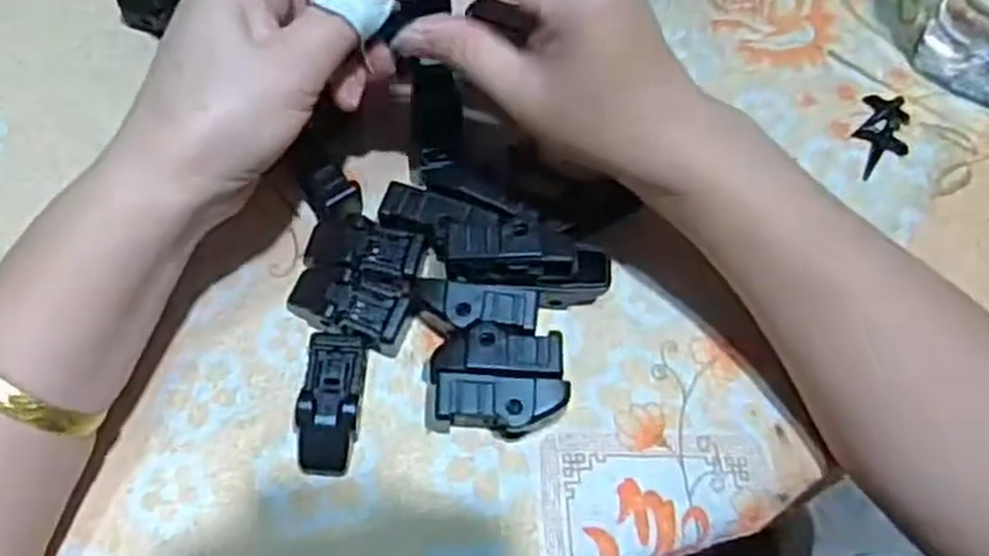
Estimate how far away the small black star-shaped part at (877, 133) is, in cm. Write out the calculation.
Edge pixels: (867, 95), (867, 181)
True size ≈ 3.9 cm
Size in pixels = 181 − 95 = 86 px
Focal length ≈ 830 px
Distance = focal length × true size / size in pixels = 830 × 3.9 / 86 = 37.6 cm
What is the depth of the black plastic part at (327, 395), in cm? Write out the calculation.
Edge pixels: (339, 333), (316, 475)
True size ≈ 5.4 cm
Size in pixels = √((339 − 316)² + (475 − 333)²) = 144 px
Distance = focal length × true size / size in pixels = 830 × 5.4 / 144 = 31.1 cm
